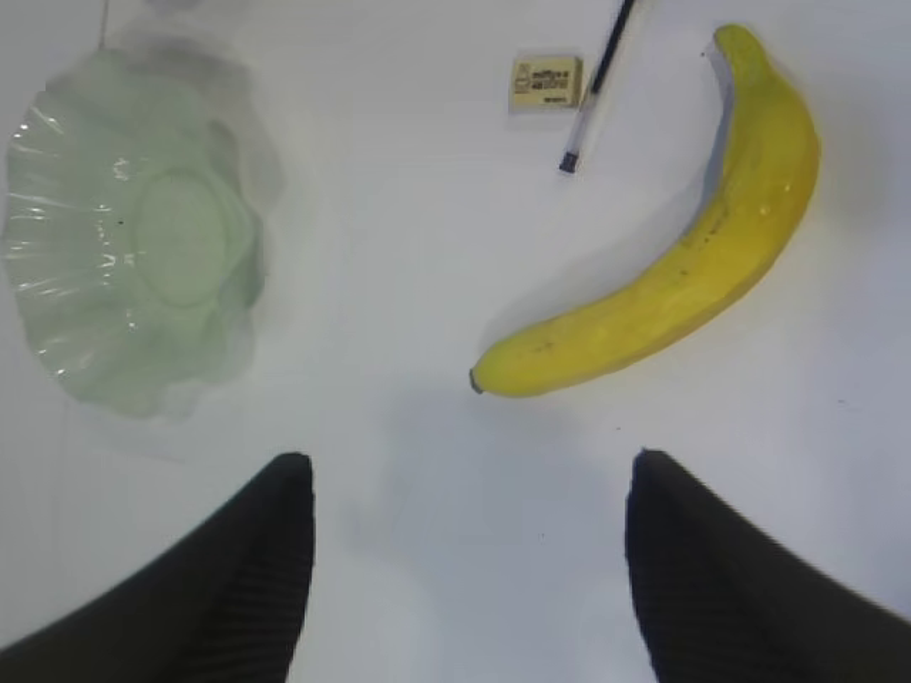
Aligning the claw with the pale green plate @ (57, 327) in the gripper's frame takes 27.1 cm left and 10.1 cm down.
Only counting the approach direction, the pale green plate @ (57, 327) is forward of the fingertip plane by 33.5 cm.
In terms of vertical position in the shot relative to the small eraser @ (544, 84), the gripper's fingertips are further down.
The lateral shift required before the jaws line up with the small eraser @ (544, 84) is 3.7 cm right.
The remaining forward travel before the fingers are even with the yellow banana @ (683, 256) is 17.2 cm.
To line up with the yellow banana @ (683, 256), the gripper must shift right.
